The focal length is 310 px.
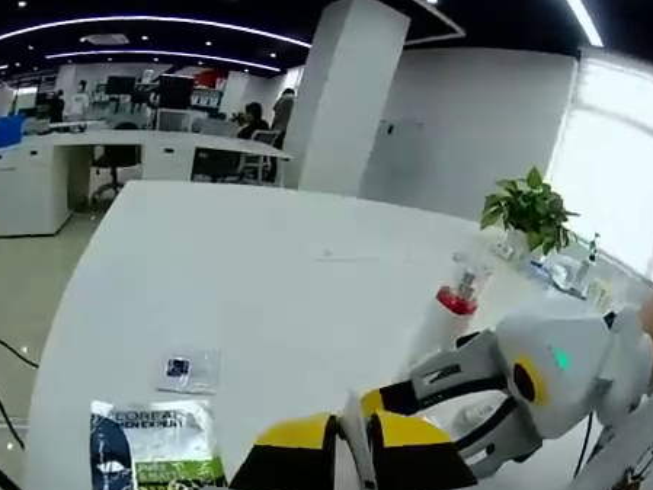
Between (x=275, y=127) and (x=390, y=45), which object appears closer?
(x=390, y=45)

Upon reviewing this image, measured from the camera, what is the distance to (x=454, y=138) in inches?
112.02

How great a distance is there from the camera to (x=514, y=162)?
2.273 meters

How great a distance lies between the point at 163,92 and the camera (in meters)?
3.680

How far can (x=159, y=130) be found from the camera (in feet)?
9.403

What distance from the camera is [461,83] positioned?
9.081 ft

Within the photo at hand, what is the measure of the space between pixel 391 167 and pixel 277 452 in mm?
3765

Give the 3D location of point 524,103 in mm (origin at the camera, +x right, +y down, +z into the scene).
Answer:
(1749, -1339, 2153)

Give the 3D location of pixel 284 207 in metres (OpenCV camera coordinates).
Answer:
(-0.124, -0.111, 0.892)

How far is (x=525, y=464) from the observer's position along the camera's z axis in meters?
0.216

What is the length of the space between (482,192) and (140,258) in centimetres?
278.5

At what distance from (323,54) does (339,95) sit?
510 mm

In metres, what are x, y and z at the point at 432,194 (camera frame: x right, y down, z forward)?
(1.108, -0.551, 3.077)

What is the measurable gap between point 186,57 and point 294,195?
581.1 cm

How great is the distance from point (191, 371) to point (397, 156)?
3604 millimetres

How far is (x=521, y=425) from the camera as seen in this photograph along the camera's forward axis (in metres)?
0.136

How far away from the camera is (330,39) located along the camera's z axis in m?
2.514

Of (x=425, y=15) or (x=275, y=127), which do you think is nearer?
(x=425, y=15)

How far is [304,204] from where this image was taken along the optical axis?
0.977m

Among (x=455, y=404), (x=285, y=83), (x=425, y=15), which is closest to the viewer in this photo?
(x=455, y=404)

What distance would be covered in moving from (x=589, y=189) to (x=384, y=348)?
2.419 metres

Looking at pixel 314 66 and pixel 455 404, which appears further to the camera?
pixel 314 66

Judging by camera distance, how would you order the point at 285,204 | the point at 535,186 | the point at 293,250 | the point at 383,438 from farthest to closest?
the point at 535,186, the point at 285,204, the point at 293,250, the point at 383,438
